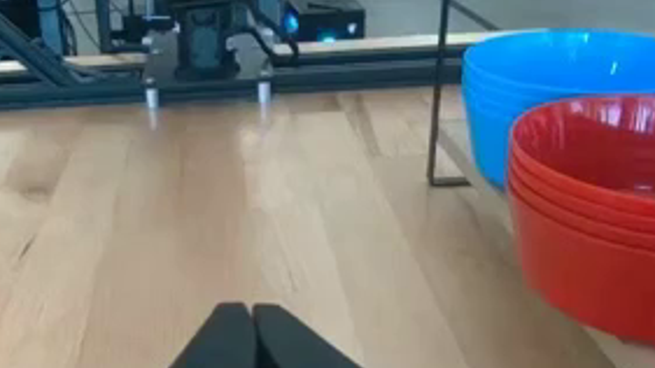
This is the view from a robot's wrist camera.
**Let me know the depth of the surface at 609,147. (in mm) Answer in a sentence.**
From the lens, the surface at 609,147 is about 394 mm away.

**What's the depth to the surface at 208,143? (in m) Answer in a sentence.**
The distance from the camera to the surface at 208,143 is 0.625 m.

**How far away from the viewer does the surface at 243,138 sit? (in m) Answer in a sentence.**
In this image, the depth of the surface at 243,138 is roughly 0.630 m.

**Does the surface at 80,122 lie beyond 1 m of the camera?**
nope

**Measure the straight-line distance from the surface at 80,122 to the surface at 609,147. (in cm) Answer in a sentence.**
Measured point to point, the surface at 80,122 and the surface at 609,147 are 45.2 cm apart.

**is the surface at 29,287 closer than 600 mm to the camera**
yep

